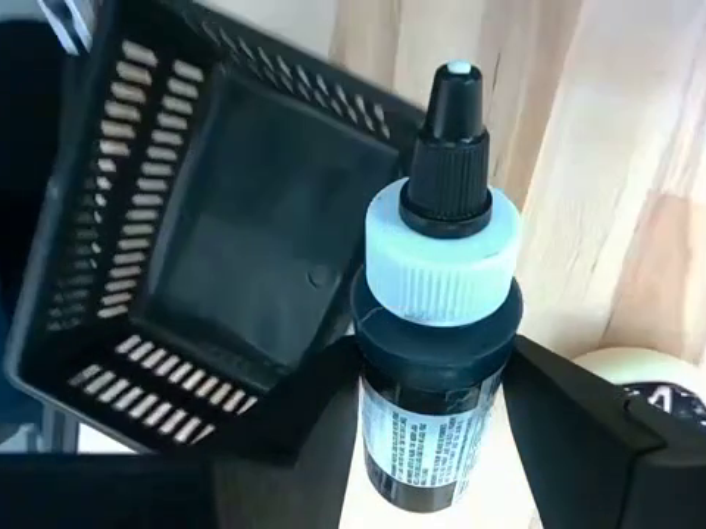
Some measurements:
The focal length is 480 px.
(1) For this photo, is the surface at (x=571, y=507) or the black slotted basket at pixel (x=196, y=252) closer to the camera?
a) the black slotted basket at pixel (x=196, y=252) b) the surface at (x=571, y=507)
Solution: b
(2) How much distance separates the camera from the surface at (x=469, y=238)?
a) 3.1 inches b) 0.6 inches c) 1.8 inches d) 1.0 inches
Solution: a
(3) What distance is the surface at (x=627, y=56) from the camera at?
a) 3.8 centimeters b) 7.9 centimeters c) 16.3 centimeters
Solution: c
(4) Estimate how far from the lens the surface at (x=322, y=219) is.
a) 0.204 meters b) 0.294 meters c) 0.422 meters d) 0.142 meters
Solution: a
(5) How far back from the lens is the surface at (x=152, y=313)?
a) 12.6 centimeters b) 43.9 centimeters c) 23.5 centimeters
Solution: c
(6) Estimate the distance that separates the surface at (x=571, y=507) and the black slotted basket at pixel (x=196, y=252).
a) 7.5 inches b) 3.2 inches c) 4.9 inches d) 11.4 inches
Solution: a
